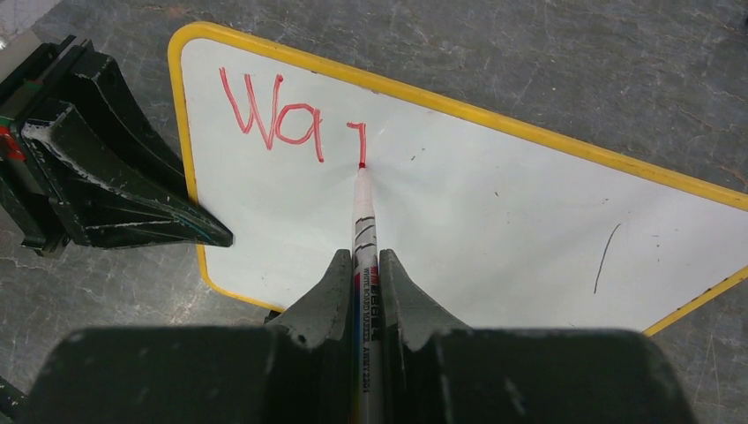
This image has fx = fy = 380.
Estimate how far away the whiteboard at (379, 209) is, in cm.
21.1
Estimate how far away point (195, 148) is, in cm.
20.4
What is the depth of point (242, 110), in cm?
18.1
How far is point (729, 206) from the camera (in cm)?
16.5
